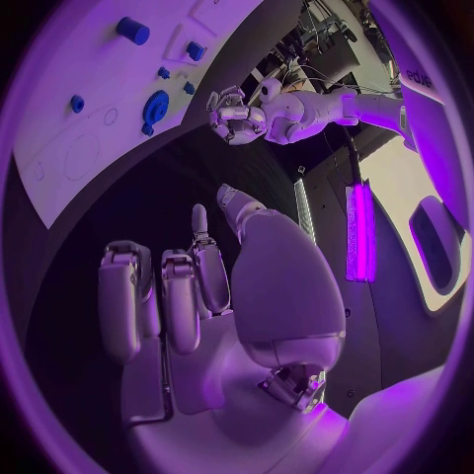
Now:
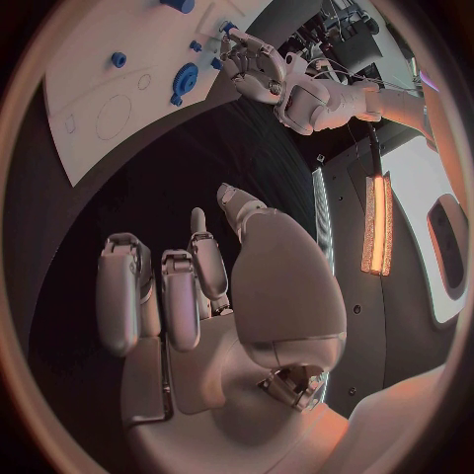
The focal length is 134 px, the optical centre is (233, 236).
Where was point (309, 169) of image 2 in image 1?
[291, 181]
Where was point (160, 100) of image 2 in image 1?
[130, 131]
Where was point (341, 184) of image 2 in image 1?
[322, 193]
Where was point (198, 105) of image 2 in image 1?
[173, 130]
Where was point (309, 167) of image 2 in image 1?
[291, 179]
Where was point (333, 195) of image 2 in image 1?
[315, 204]
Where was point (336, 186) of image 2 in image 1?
[317, 195]
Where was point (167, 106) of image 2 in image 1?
[138, 136]
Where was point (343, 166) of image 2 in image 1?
[323, 175]
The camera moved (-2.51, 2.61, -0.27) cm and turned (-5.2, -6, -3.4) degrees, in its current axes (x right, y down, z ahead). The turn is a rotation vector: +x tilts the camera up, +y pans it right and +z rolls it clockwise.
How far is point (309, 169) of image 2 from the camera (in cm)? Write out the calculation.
Same point in image 1: (291, 181)
Lens distortion: too large to triangulate
Depth ≈ 266.4 cm
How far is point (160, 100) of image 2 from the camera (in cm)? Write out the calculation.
Same point in image 1: (130, 131)
Lens distortion: too large to triangulate
Depth ≈ 18.4 cm
